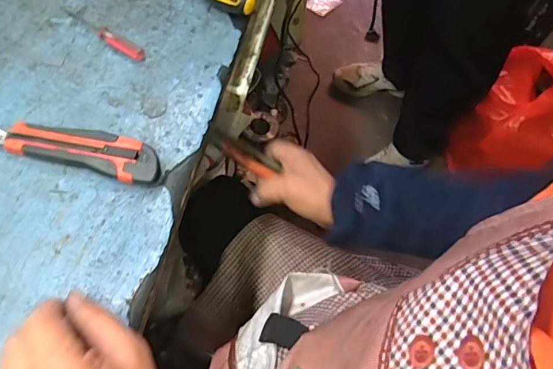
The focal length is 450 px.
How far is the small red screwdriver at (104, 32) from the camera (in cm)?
48.5
